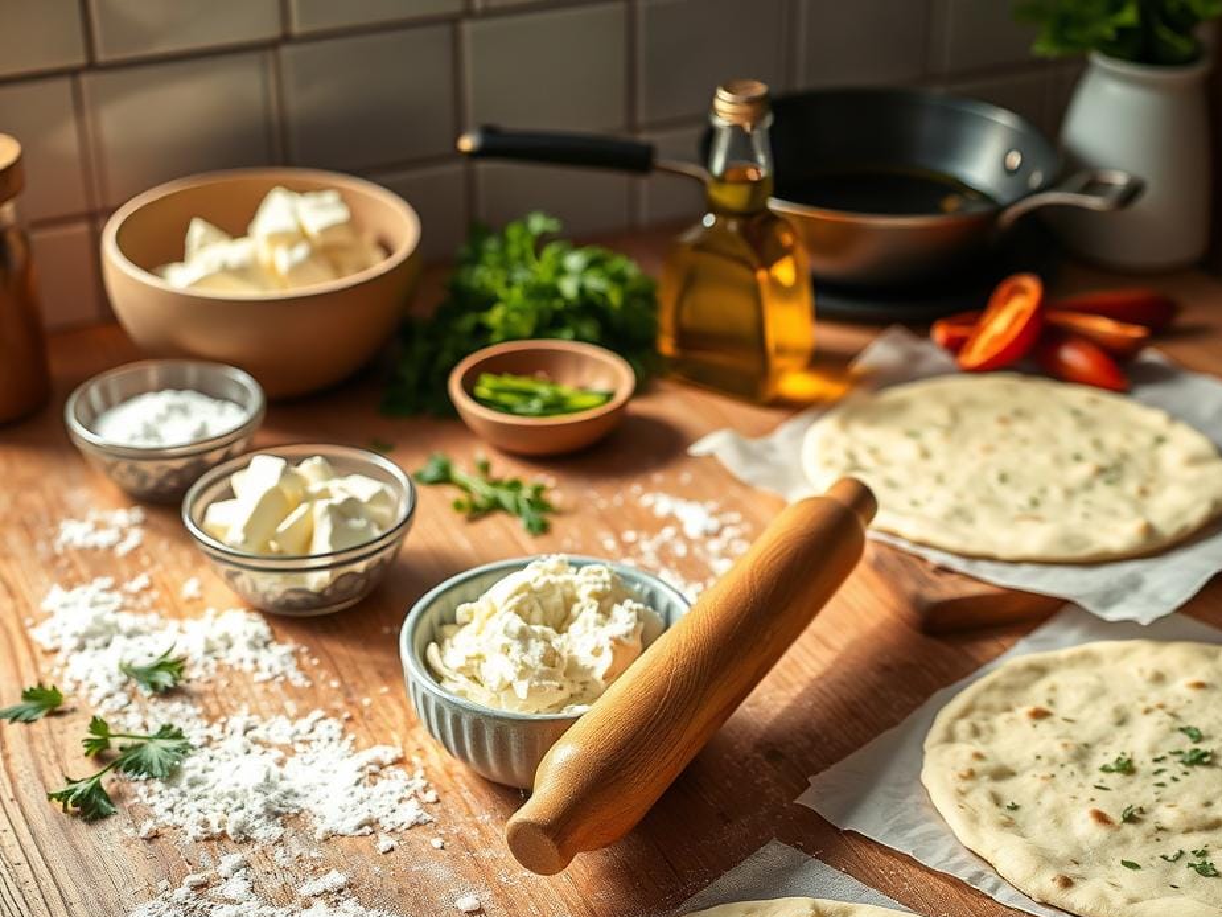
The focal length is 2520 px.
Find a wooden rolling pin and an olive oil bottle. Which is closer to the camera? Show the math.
Wooden rolling pin: at (688, 682), depth ≈ 111.3 cm
Olive oil bottle: at (737, 267), depth ≈ 138.3 cm
Depths: 111.3 < 138.3
Answer: wooden rolling pin
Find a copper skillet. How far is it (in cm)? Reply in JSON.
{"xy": [875, 176], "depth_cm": 153.8}
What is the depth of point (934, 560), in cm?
127.7
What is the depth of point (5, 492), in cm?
133.4
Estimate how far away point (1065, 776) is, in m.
1.155
